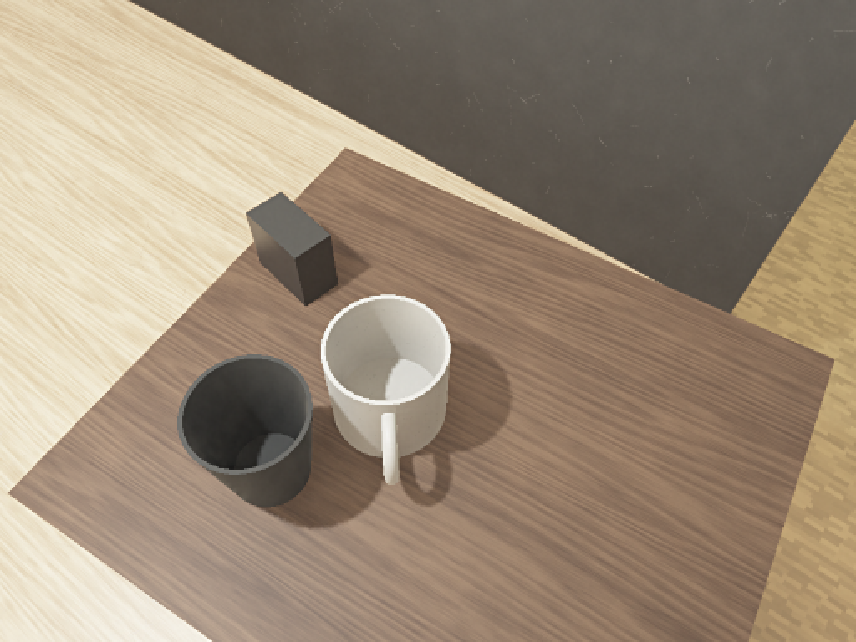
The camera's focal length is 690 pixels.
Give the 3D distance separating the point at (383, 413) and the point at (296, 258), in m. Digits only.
0.16

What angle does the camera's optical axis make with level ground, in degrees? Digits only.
56

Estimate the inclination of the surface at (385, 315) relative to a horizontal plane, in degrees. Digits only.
90

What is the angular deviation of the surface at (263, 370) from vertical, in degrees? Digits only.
8

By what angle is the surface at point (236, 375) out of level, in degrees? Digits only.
82

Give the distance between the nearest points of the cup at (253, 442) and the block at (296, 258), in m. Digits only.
0.11

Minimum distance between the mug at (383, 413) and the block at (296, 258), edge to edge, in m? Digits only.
0.08

